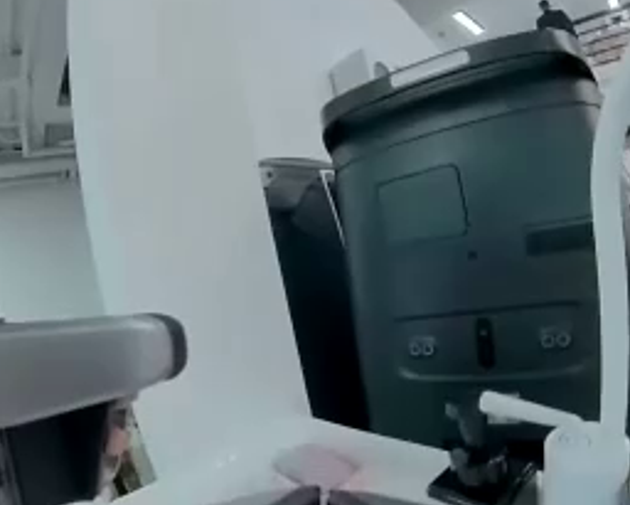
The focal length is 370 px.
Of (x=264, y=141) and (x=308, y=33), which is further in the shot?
(x=308, y=33)

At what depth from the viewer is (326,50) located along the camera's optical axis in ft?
6.624

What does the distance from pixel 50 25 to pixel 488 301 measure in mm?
2539

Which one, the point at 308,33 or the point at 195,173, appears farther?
the point at 308,33

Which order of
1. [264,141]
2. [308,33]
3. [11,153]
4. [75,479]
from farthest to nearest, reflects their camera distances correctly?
[11,153], [308,33], [264,141], [75,479]

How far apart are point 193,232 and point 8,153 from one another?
3.743 metres

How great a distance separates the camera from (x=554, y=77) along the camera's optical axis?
0.505 m

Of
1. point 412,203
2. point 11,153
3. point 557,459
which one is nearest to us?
point 557,459

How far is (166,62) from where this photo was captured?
21.08 inches

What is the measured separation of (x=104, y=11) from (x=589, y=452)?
2.494ft

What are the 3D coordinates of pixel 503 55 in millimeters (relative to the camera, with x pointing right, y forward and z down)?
(270, 490, -300)

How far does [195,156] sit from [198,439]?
0.416 meters

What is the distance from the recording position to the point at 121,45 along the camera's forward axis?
497 mm

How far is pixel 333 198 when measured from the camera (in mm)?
1096

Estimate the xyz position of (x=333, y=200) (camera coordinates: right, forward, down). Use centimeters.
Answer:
(5.3, 109.4, -15.3)

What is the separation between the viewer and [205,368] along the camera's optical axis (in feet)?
1.663

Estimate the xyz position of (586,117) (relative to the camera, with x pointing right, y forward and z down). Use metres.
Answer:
(0.422, 0.497, -0.229)

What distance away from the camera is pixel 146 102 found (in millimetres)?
513

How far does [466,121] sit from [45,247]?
3.837m

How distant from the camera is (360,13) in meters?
2.280

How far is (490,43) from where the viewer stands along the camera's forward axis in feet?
1.624

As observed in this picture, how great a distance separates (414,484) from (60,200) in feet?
13.318

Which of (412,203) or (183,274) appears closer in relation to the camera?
(183,274)
